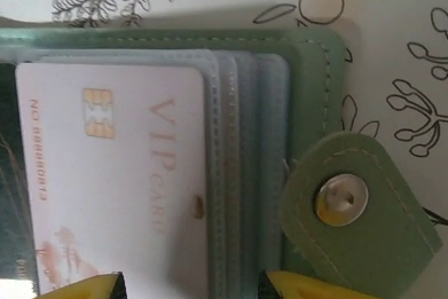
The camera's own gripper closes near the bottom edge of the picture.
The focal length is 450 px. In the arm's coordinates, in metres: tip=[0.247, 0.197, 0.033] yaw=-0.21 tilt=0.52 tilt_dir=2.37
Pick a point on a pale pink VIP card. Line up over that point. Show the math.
Pale pink VIP card: pixel (127, 179)
Going straight down, the gripper lands at: (201, 282)
Gap right in the image: about -0.017 m
Gap up in the image: about 0.022 m
Image right, in the arm's axes = (cos(yaw), sin(yaw)) = (cos(-0.21), sin(-0.21)) = (0.978, -0.208)
Image up, in the arm's axes = (-sin(yaw), cos(yaw)) = (0.208, 0.978)
Move = gap right * image right + gap up * image up = -0.017 * (0.978, -0.208) + 0.022 * (0.208, 0.978) = (-0.012, 0.025) m
Target = tip + move = (0.247, 0.197) + (-0.012, 0.025) = (0.235, 0.222) m
Length of the move = sqrt((-0.012)^2 + 0.025^2) = 0.028 m
Lined up already (within 0.02 m)? 0.028 >= 0.02, so no
